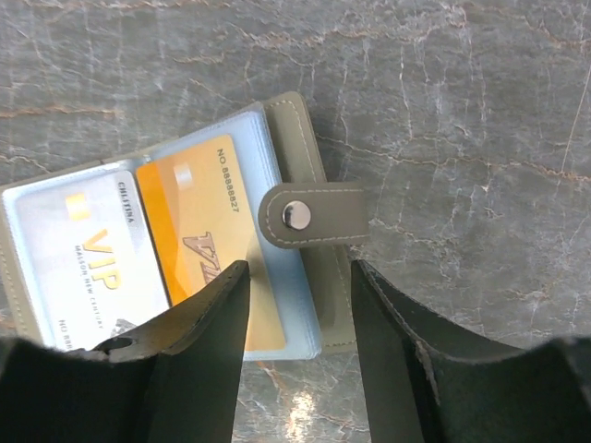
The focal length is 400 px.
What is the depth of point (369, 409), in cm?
11.1
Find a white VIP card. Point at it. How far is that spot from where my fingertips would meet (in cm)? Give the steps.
Where the fingertips would meet: pixel (300, 268), depth ~ 14.9 cm
White VIP card: pixel (84, 245), depth ~ 17.3 cm
Forward = object depth - fingertip depth = 17.3 - 14.9 = 2.4 cm
Right of the fingertips ~ -9.5 cm
Down from the fingertips ~ -0.7 cm
Straight-line distance = sqrt(forward**2 + right**2 + down**2) = sqrt(2.4**2 + (-9.5)**2 + (-0.7)**2) = 9.8 cm
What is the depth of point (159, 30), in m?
0.181
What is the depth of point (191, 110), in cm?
18.3
